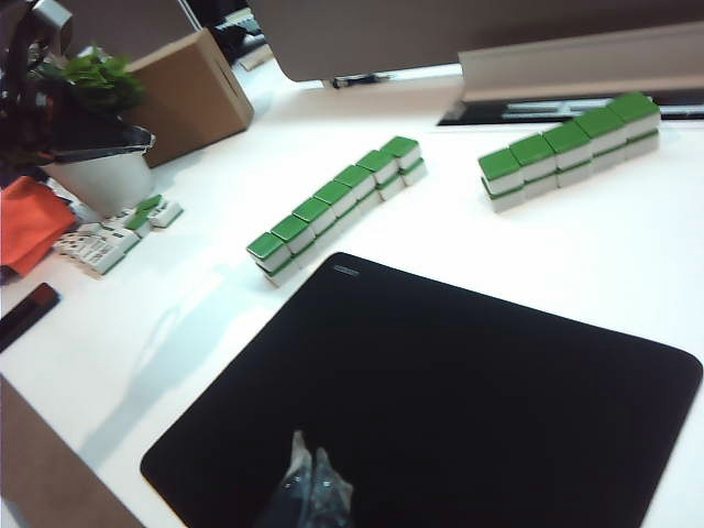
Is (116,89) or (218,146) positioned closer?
(116,89)

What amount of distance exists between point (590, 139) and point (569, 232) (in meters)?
0.092

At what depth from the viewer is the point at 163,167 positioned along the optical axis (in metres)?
1.001

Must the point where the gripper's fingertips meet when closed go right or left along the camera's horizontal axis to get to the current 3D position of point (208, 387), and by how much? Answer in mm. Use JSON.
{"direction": "left", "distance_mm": 136}

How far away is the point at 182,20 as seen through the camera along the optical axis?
44.34 inches

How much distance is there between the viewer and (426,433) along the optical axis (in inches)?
14.24

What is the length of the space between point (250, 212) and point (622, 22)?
1.713 ft

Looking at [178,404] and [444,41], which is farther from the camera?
[444,41]

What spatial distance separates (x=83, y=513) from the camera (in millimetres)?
1291

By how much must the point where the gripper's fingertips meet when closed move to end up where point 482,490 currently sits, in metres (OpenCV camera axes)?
(0.088, 0.108, 0.224)

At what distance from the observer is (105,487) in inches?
17.81

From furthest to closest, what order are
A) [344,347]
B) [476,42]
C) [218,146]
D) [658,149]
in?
[218,146] > [476,42] > [658,149] > [344,347]

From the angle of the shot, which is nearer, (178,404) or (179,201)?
(178,404)

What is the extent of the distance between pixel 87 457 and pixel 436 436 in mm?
349

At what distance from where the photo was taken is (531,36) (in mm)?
651

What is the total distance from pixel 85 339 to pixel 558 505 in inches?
23.01

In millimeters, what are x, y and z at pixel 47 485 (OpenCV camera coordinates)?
(-877, 631, 1412)

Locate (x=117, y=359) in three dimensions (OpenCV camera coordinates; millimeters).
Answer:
(-281, 113, 586)

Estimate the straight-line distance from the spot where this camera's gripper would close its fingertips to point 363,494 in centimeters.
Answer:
28.1

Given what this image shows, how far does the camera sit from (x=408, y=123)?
2.388ft

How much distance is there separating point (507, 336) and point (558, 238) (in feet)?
0.382

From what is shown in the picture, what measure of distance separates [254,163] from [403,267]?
0.438m

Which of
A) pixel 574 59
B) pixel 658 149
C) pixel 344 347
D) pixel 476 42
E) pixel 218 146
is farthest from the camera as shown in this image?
pixel 218 146

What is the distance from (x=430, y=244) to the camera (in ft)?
1.691

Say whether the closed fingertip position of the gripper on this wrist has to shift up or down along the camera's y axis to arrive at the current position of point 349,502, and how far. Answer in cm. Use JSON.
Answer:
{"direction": "down", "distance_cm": 12.9}

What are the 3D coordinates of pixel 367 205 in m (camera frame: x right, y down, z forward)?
(0.011, -0.069, 0.599)

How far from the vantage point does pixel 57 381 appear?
0.600m
